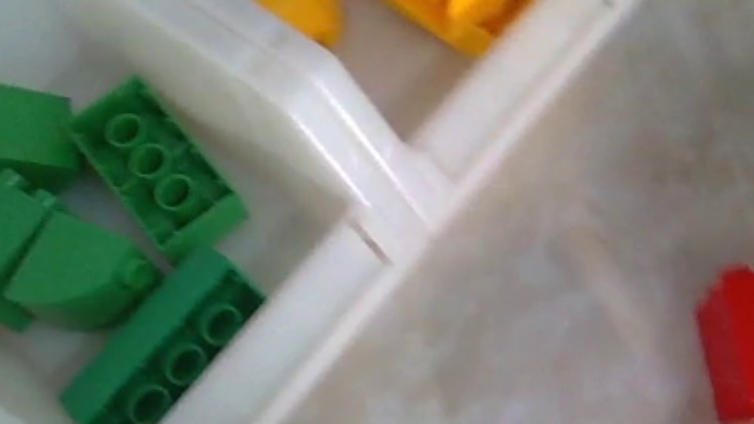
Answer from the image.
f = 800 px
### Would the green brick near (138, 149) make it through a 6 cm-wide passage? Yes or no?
Yes

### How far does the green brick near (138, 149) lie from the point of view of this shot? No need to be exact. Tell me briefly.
Roughly 27 cm from the viewpoint.

